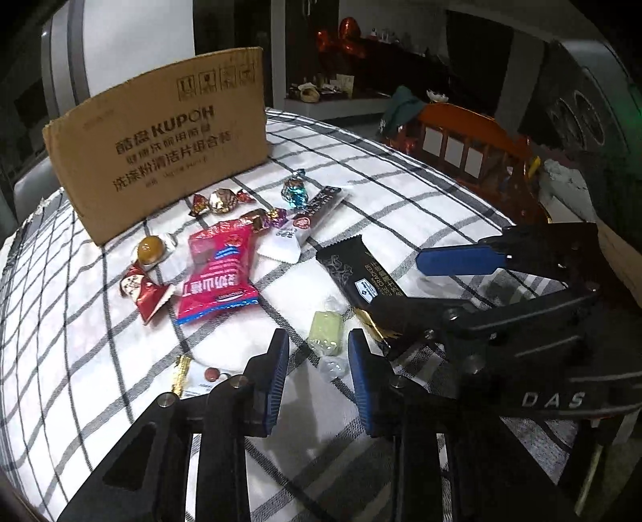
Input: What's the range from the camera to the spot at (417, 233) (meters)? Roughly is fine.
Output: 0.21 meters
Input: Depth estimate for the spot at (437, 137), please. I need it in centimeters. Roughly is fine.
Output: 46 centimeters
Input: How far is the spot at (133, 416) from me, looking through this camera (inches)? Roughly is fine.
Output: 4 inches
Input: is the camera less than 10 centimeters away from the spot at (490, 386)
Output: yes
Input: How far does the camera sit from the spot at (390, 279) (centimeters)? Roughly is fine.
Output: 16 centimeters
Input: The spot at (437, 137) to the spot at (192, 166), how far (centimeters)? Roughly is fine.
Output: 51 centimeters
